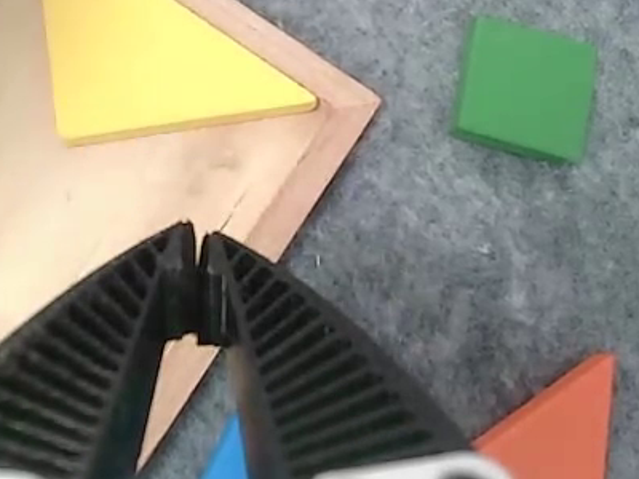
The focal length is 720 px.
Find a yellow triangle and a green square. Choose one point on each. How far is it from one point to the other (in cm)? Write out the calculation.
Yellow triangle: pixel (130, 55), depth ≈ 19.4 cm
Green square: pixel (526, 88), depth ≈ 20.2 cm
Gap in the image plane ≈ 11.0 cm
Depth gap = 20.2 − 19.4 = 0.8 cm
Straight-line distance = √(gap in the image plane² + depth gap²) = √(11.0² + 0.8²) = 11.0 cm
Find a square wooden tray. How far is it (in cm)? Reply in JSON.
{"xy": [349, 110], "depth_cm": 19.5}
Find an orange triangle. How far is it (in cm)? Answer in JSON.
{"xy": [559, 438], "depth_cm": 17.8}
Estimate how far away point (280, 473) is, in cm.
7.8
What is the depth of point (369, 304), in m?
0.190
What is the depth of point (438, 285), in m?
0.193
